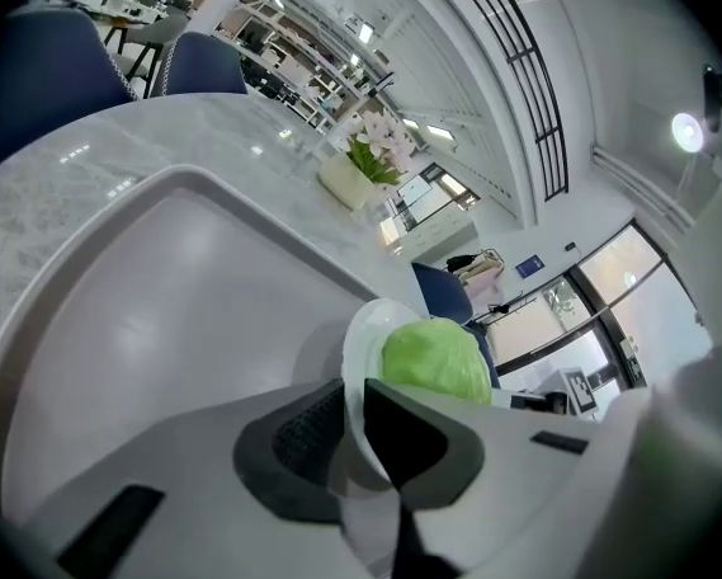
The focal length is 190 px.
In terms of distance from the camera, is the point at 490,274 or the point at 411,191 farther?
the point at 411,191

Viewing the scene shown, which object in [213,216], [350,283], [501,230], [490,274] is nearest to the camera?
[213,216]

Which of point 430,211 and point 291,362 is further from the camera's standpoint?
point 430,211

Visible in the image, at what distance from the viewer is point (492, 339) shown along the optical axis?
2774 millimetres

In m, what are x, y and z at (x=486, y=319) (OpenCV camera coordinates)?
(2.040, 0.486, 2.789)

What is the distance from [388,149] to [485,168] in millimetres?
4740

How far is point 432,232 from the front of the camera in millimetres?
3931

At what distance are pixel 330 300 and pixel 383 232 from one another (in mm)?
412

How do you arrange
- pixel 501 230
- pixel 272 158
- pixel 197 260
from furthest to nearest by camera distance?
pixel 501 230
pixel 272 158
pixel 197 260

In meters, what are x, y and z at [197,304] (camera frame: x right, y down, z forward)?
(-0.099, 0.009, 0.093)

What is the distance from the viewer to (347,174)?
0.355 m

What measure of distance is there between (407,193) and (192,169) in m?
6.260

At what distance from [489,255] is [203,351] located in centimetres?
360.1

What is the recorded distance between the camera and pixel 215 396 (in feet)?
0.263

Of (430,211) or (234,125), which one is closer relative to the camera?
(234,125)

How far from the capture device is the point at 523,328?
2529mm

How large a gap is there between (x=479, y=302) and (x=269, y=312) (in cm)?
328.6

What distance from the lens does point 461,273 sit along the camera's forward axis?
117.33 inches

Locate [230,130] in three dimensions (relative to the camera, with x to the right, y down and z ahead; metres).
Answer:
(-0.208, -0.258, 0.214)

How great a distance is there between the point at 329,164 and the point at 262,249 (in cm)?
31.0

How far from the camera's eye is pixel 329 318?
0.177 meters

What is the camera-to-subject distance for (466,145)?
10.973ft

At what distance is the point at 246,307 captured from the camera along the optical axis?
0.390 feet
